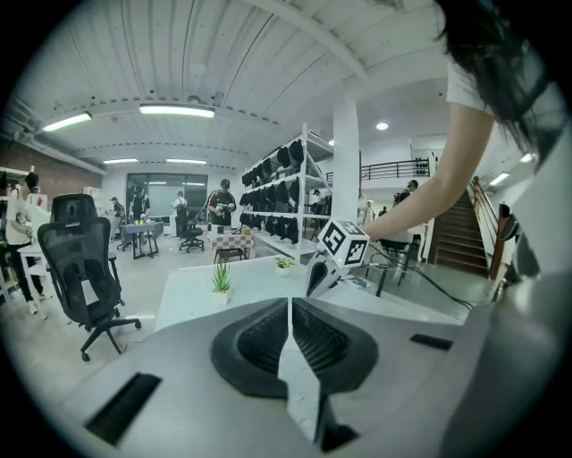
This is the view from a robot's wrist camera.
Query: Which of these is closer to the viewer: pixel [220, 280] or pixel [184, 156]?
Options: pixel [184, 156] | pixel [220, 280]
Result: pixel [220, 280]
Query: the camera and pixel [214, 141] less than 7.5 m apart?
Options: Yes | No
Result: Yes
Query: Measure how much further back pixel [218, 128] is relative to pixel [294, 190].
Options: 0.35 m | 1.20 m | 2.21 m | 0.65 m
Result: 1.20 m
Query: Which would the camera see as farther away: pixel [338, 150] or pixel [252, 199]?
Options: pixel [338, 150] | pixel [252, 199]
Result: pixel [252, 199]
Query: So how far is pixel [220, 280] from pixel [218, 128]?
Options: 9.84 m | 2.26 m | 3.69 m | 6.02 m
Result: 3.69 m
